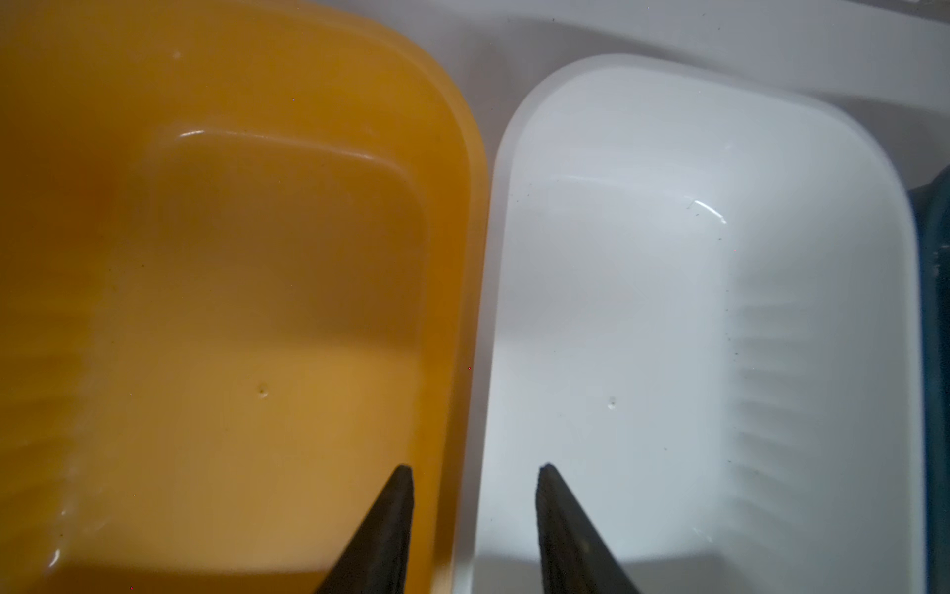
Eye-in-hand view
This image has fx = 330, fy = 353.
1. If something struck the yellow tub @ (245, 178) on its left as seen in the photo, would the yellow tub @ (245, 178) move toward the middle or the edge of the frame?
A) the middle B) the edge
A)
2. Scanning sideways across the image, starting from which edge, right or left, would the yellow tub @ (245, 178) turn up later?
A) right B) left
A)
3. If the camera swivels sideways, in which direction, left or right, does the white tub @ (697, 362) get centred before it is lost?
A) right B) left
A)
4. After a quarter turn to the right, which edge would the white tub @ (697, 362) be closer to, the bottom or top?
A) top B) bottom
B)
